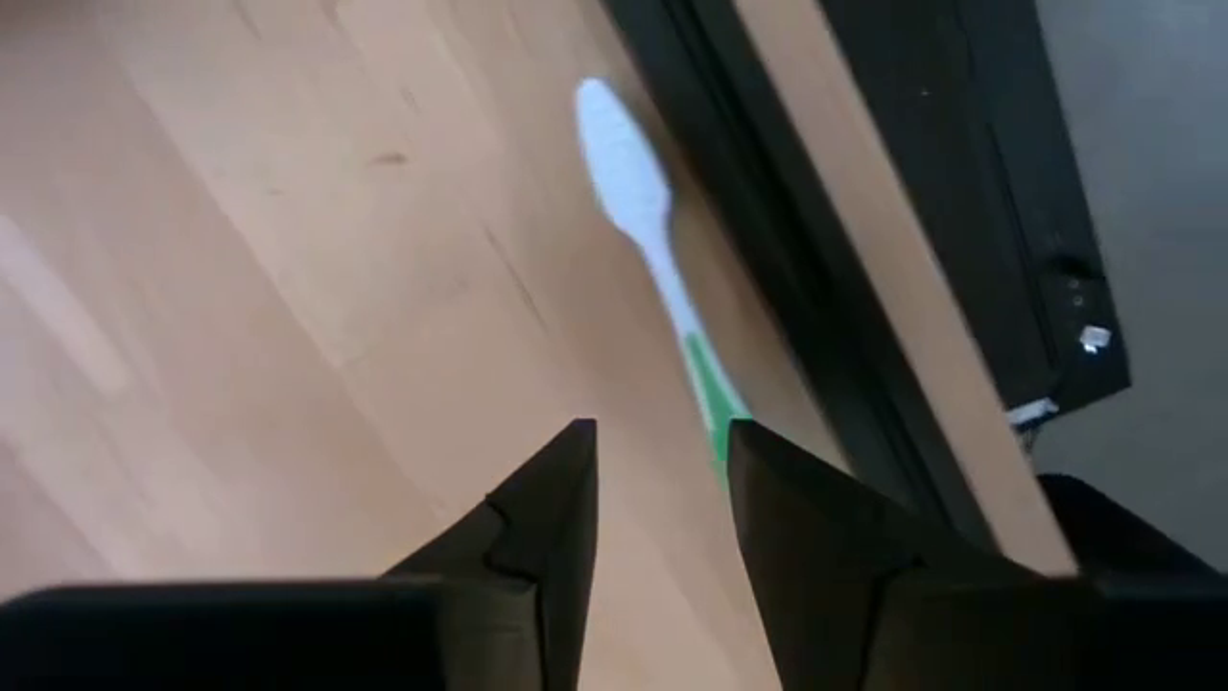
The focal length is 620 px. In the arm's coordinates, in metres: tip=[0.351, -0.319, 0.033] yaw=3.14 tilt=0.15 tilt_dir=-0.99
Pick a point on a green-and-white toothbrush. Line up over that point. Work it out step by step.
Green-and-white toothbrush: pixel (659, 258)
Going straight down, the gripper lands at: (670, 379)
Error right in the image ≈ -0.003 m
Error up in the image ≈ 0.029 m
Image right, in the arm's axes = (cos(yaw), sin(yaw)) = (cos(3.14), sin(3.14)) = (-1.000, 0.002)
Image up, in the arm's axes = (-sin(yaw), cos(yaw)) = (-0.002, -1.000)
Move = error right · image right + error up · image up = -0.003 · (-1.000, 0.002) + 0.029 · (-0.002, -1.000) = (0.003, -0.029) m
Goal = tip + move = (0.351, -0.319) + (0.003, -0.029) = (0.354, -0.348) m
Distance to move = √(0.003² + (-0.029)²) = 0.029 m
Lined up before the move (within 0.02 m)? 0.029 ≥ 0.02, so no
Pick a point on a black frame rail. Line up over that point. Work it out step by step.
Black frame rail: pixel (806, 212)
Going straight down, the gripper lands at: (670, 379)
Error right in the image ≈ 0.026 m
Error up in the image ≈ 0.040 m
Image right, in the arm's axes = (cos(yaw), sin(yaw)) = (cos(3.14), sin(3.14)) = (-1.000, 0.002)
Image up, in the arm's axes = (-sin(yaw), cos(yaw)) = (-0.002, -1.000)
Move = error right · image right + error up · image up = 0.026 · (-1.000, 0.002) + 0.040 · (-0.002, -1.000) = (-0.026, -0.040) m
Goal = tip + move = (0.351, -0.319) + (-0.026, -0.040) = (0.325, -0.359) m
Distance to move = √((-0.026)² + (-0.040)²) = 0.048 m
Lined up before the move (within 0.02 m)? 0.048 ≥ 0.02, so no
